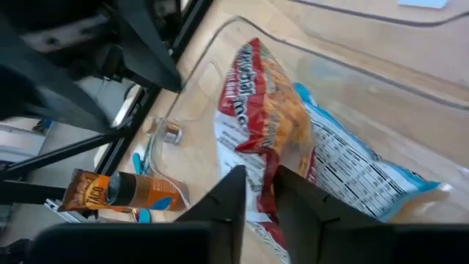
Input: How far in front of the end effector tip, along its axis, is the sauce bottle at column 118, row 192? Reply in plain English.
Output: 15.6 cm ahead.
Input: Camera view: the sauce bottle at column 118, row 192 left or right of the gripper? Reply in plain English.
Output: That's left.
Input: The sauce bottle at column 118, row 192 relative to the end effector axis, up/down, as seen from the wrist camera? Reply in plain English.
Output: Jog 11.8 cm down.
